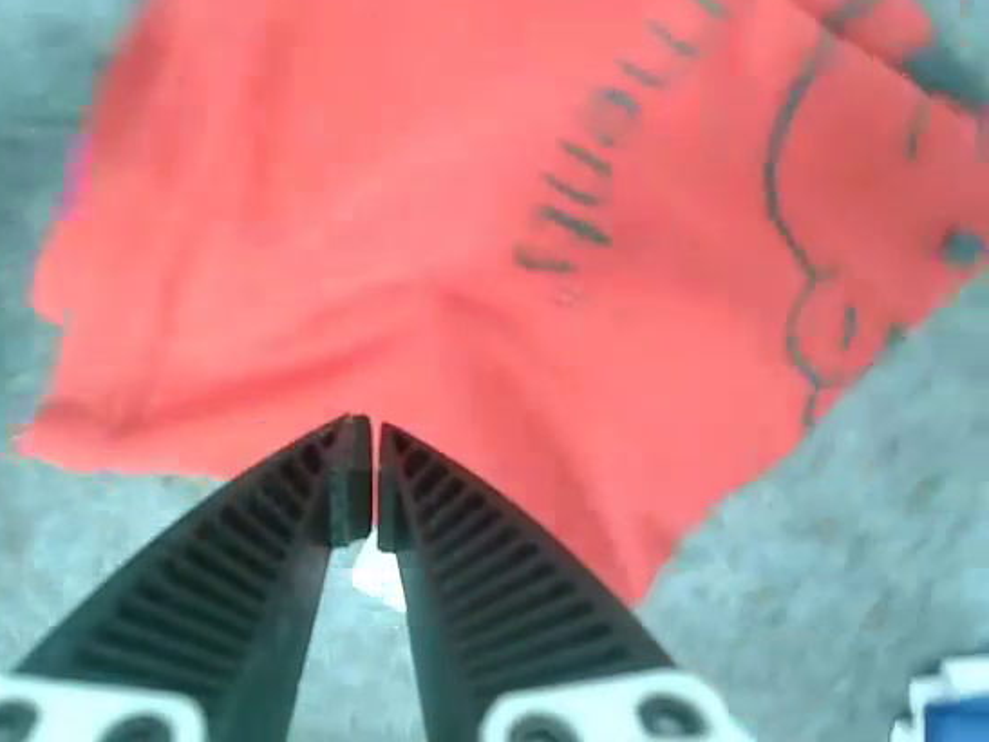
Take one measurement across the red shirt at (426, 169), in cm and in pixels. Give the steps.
Physical size ~ 19.9 cm
Edge pixels: (98, 91), (946, 294)
Size in pixels = sqrt((946 - 98)**2 + (294 - 91)**2) = 872 px
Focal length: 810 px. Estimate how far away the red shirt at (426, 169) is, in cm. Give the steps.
Distance from the camera = focal length * physical size / size in pixels = 810 * 19.9 / 872 = 18.5 cm
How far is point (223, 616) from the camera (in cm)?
8.8
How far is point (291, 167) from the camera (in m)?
0.183
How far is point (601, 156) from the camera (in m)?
0.181
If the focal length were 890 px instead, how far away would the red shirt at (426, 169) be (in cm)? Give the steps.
Distance from the camera = focal length * physical size / size in pixels = 890 * 19.9 / 872 = 20.3 cm
